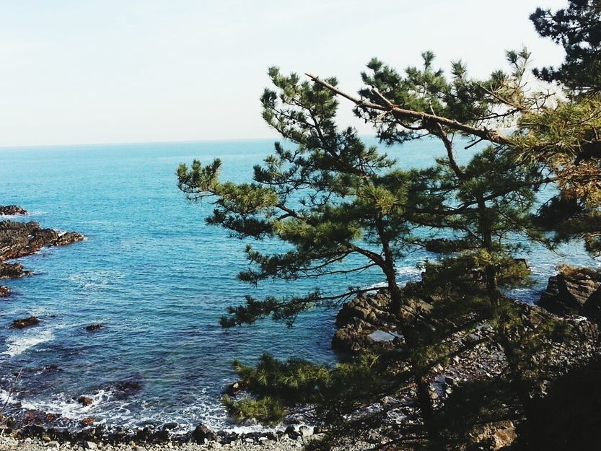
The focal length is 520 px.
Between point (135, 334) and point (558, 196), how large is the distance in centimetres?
2440

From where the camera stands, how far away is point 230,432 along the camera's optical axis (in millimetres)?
19044

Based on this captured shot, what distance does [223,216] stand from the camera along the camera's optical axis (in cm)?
1144

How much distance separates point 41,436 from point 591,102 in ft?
65.5

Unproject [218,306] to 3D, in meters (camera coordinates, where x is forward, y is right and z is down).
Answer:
(31.55, -5.08, 4.95)

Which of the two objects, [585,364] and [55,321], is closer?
[585,364]

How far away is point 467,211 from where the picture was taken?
9.46m

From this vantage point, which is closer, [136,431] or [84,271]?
[136,431]

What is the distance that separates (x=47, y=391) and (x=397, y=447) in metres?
16.6

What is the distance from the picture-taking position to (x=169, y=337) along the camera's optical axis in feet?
88.9

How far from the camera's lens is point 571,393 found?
34.1 ft

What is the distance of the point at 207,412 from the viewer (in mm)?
20334

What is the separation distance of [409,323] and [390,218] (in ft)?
11.3

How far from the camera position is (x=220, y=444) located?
18313 mm

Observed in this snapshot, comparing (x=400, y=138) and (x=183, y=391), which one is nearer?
(x=400, y=138)

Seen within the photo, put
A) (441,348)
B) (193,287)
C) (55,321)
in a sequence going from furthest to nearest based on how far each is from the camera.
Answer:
(193,287) > (55,321) > (441,348)

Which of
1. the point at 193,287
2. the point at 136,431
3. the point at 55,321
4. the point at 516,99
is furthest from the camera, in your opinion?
the point at 193,287

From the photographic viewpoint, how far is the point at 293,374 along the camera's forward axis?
10.4m

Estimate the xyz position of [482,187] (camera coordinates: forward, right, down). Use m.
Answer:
(8.49, 2.92, -0.61)

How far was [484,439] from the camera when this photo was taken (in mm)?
10418

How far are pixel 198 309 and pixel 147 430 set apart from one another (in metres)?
12.3

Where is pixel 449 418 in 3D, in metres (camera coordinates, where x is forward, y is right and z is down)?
(9.71, 2.71, 3.51)

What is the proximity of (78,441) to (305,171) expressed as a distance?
13.6 meters
